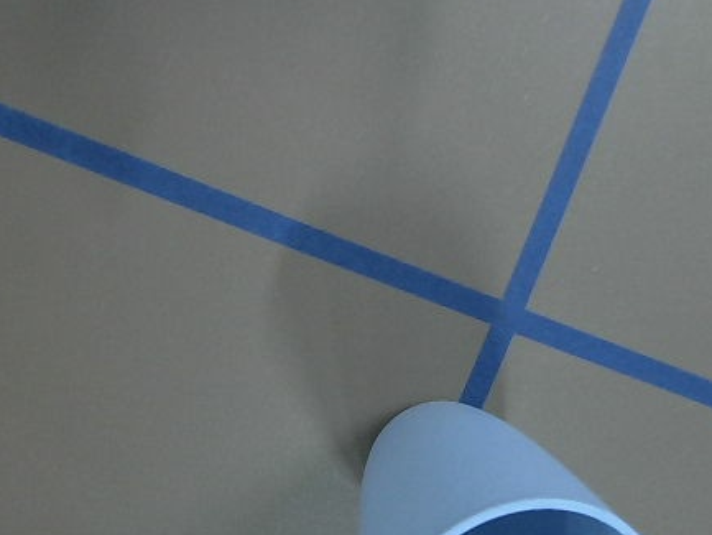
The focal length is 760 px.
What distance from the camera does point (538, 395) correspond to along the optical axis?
290 mm

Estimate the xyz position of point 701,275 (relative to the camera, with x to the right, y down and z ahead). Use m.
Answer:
(0.134, 0.003, 0.288)

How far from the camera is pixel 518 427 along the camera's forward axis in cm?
29.1

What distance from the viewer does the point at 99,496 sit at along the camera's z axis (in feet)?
0.91

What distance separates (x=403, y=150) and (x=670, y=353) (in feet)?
0.43

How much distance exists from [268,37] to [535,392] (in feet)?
0.53

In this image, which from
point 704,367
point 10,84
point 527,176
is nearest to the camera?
point 10,84

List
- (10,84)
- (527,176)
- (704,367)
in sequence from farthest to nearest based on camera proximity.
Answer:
(704,367) > (527,176) > (10,84)

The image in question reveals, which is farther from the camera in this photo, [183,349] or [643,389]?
[643,389]

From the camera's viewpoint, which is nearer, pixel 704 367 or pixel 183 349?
pixel 183 349

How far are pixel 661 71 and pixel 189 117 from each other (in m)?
0.17

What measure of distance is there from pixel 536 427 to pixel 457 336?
1.92 inches

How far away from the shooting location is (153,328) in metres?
0.27

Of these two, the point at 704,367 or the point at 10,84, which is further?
the point at 704,367

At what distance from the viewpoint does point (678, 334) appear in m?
0.29

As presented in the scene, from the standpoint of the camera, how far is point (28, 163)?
0.842ft

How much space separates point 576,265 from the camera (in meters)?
0.28

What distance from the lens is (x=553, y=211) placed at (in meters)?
0.28

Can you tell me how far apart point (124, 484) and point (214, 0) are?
0.17 m

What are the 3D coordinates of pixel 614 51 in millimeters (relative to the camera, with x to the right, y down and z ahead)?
(93, -78, 270)

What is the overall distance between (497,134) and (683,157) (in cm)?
7.3

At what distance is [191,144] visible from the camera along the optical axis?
261 millimetres

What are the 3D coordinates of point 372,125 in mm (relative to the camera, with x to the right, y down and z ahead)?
(6, -49, 266)
